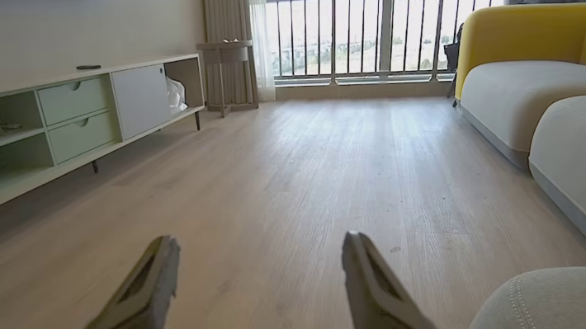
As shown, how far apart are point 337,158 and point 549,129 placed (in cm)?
86.9

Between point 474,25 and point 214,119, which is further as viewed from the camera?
point 214,119

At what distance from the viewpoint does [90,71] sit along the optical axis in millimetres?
1615

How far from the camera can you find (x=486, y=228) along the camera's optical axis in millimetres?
1266

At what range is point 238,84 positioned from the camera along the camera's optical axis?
3.33m

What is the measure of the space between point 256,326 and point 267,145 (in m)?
1.45

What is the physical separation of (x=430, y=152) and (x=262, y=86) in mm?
1905

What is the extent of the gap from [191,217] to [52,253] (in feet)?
1.49

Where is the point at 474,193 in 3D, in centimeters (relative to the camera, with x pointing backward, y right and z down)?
(-152.2, 64.3, 10.6)

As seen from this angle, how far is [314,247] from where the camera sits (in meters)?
1.19

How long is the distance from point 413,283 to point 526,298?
600 millimetres

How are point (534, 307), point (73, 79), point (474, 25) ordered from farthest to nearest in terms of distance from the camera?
1. point (474, 25)
2. point (73, 79)
3. point (534, 307)

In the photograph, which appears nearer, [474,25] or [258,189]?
[258,189]

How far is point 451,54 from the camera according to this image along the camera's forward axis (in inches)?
121.64

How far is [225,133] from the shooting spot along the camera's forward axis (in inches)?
100.22

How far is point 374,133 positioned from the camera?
2.37 m

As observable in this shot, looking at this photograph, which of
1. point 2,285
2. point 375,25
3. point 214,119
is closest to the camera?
point 2,285

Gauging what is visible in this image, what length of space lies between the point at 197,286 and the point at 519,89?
4.692ft

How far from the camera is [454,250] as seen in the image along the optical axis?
1.16 m

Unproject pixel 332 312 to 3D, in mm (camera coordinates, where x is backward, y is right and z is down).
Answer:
(-914, 86, 333)

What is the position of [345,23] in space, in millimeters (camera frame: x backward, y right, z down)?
(-3630, 443, -1212)

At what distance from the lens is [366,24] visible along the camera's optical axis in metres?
3.60
